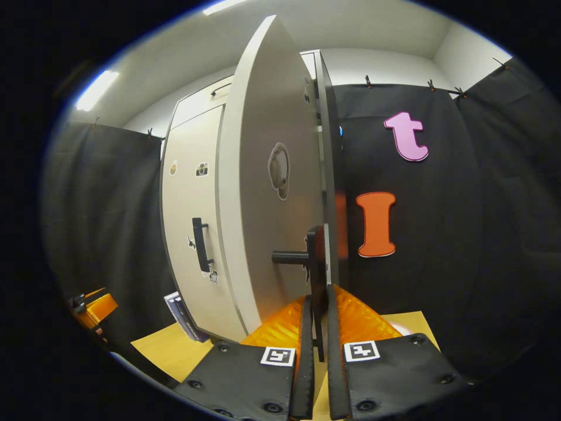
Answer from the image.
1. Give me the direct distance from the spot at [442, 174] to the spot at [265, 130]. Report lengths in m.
1.077 metres
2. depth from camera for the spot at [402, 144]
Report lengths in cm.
80.6 centimetres
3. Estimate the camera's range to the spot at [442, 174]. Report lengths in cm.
72.7 centimetres
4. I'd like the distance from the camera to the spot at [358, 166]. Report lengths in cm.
89.1 centimetres
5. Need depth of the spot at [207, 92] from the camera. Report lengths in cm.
44.0 centimetres
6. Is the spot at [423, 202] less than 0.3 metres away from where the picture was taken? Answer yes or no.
no
